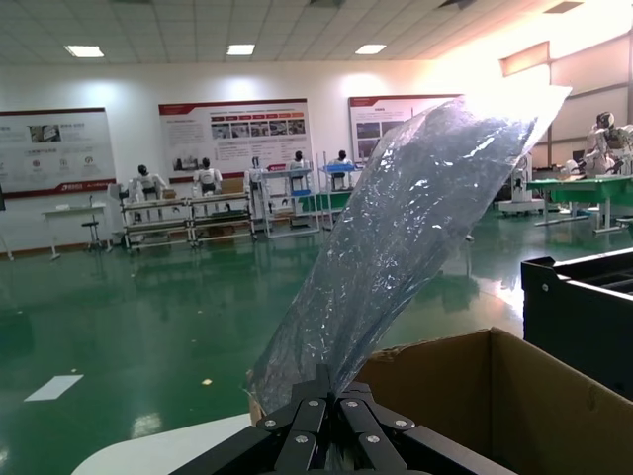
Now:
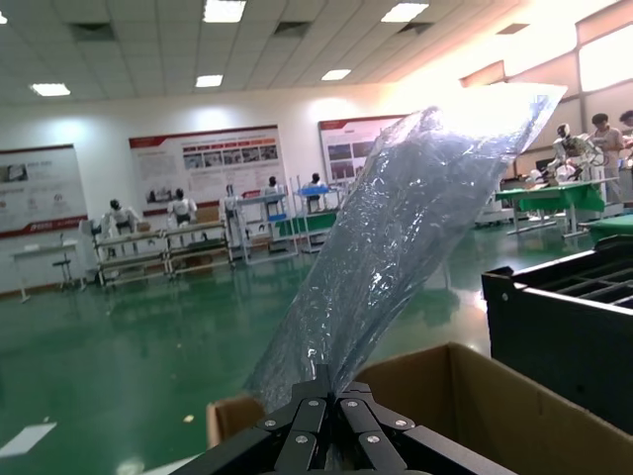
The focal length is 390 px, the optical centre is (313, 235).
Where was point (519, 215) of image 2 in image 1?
[550, 206]
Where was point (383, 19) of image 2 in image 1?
out of view
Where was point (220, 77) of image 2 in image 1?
[252, 47]
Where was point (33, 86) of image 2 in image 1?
[68, 47]
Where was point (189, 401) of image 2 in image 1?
[207, 365]
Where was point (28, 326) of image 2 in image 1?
[57, 281]
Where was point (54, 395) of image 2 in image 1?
[81, 348]
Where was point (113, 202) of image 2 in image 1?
[141, 167]
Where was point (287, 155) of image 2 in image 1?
[314, 130]
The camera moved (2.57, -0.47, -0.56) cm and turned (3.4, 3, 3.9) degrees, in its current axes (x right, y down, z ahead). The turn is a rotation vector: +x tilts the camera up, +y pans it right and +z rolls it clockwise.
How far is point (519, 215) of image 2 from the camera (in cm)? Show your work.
Match in image 1: (550, 206)
Lens distortion: small
With the camera's turn undone = (550, 206) rotated by (-3.4, -3, -3.9) degrees = (520, 215)
Shift in x = 520 - 519 = 1 px, too small to triangulate
Estimated depth ≈ 599.5 cm
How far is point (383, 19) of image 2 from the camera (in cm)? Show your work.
Match in image 1: out of view, so can't triangulate
Estimated depth ≈ 559.5 cm
